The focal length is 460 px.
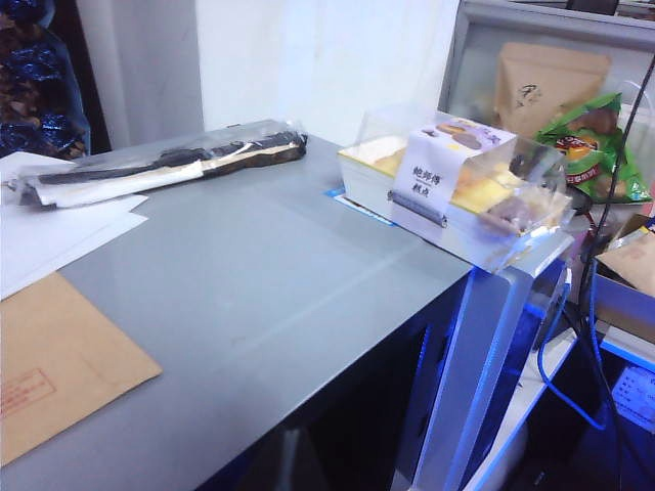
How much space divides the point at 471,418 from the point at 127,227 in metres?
0.273

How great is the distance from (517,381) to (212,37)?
0.483 meters

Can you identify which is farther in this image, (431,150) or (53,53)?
(53,53)

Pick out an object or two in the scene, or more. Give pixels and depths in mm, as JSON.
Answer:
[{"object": "brown envelope", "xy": [50, 369], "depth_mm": 181}]

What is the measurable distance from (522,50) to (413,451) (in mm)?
874

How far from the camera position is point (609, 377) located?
661 mm

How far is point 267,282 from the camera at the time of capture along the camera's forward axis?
0.243m

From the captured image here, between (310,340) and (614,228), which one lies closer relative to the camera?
(310,340)

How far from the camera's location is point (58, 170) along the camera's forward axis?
313 mm

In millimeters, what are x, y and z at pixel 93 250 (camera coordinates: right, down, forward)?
(-132, 2, 254)

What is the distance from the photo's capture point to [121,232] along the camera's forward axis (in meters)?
0.271

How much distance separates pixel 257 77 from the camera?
2.001ft

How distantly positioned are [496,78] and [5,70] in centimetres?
88.2

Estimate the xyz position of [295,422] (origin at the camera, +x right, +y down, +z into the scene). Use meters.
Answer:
(-0.016, 0.069, 0.183)

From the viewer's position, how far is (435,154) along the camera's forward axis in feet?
0.889

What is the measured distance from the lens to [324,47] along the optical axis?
0.680 meters

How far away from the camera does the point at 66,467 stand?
14.9 cm
